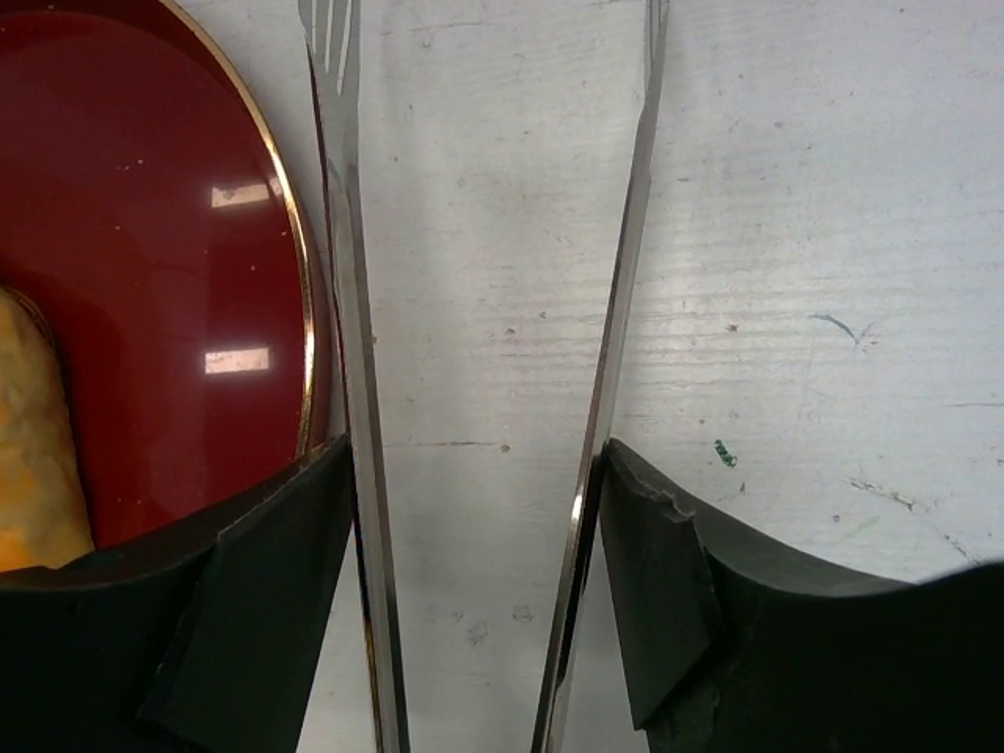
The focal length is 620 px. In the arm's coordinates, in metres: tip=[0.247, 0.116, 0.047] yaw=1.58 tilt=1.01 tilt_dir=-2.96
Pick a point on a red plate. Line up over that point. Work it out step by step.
Red plate: pixel (154, 231)
Going straight down, the gripper lands at: (510, 453)
Error right in the picture ≈ -0.125 m
Error up in the picture ≈ 0.075 m
Picture right, in the arm's axes = (cos(yaw), sin(yaw)) = (cos(1.58), sin(1.58)) = (-0.009, 1.000)
Picture up, in the arm's axes = (-sin(yaw), cos(yaw)) = (-1.000, -0.009)
Move = error right × picture right + error up × picture up = -0.125 × (-0.009, 1.000) + 0.075 × (-1.000, -0.009) = (-0.074, -0.126) m
New position = tip + move = (0.247, 0.116) + (-0.074, -0.126) = (0.173, -0.010) m
Distance to move = √((-0.074)² + (-0.126)²) = 0.146 m
Lined up before the move (within 0.02 m)? 0.146 ≥ 0.02, so no
